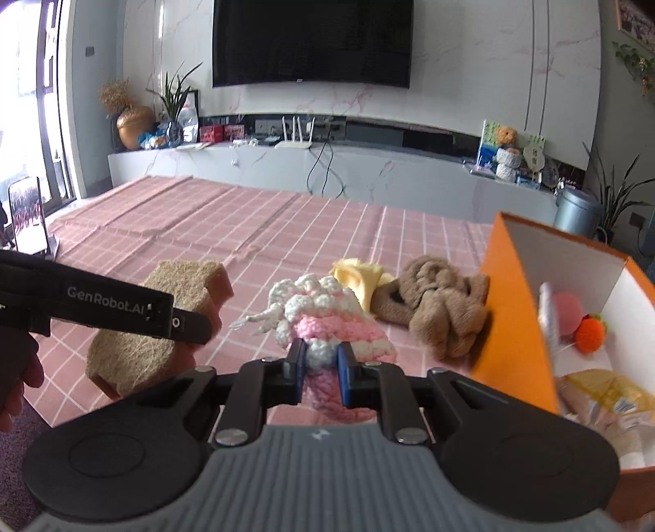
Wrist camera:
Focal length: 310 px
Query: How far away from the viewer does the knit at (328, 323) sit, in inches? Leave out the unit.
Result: 6.3
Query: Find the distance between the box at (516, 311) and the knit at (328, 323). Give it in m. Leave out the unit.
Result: 0.134
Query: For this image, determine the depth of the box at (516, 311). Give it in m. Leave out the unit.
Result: 0.184
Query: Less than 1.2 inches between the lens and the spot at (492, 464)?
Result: No.
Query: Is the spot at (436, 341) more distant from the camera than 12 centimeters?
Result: Yes.
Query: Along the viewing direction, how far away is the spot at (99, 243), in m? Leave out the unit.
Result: 0.448
